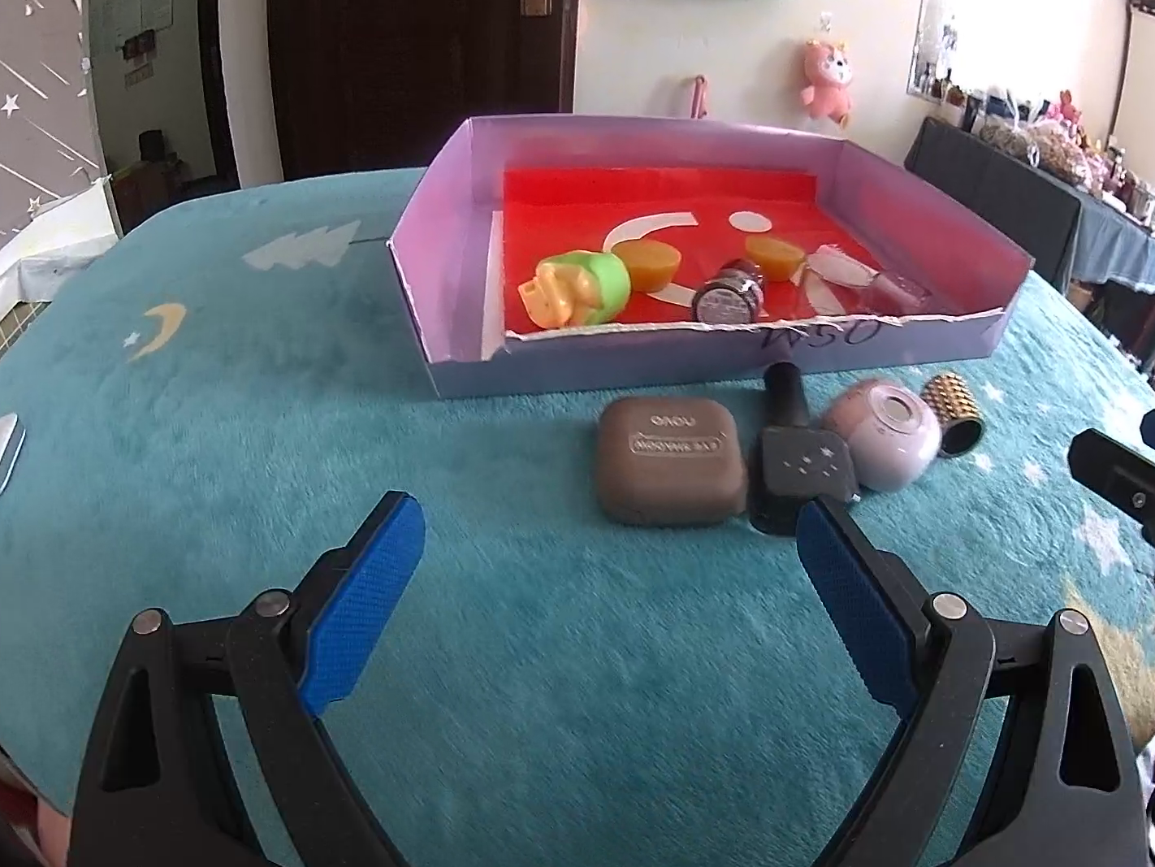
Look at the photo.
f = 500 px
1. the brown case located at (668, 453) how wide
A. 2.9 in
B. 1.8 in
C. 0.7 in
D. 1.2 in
B
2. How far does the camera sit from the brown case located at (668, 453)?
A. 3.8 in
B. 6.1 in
B
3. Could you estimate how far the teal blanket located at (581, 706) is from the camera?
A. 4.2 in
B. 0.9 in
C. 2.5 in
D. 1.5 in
A
